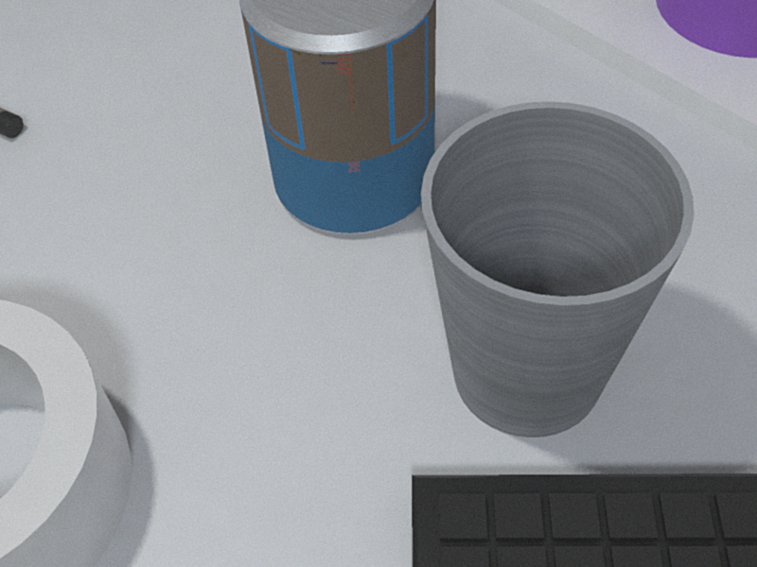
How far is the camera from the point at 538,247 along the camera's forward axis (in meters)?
0.371

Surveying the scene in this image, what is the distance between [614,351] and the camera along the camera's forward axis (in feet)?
1.042

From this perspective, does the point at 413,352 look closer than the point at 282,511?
No

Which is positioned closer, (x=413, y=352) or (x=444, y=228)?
(x=444, y=228)

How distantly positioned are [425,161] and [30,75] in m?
0.224

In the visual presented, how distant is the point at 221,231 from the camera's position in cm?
43.5

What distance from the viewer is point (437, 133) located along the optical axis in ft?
1.528

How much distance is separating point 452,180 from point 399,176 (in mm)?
82

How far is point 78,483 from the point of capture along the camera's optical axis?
12.44 inches

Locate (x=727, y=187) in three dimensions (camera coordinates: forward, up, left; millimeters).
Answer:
(439, 43, -157)

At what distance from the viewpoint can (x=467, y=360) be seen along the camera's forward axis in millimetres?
337

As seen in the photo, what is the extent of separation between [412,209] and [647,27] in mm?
162

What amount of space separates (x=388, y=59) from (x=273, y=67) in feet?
0.141

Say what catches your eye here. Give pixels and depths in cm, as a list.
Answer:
- cup (549,236): 36.6 cm

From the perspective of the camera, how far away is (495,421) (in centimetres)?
36.5

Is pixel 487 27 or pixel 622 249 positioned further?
pixel 487 27

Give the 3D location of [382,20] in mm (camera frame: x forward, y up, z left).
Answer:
(347, 94, -2)

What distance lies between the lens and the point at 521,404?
343 mm
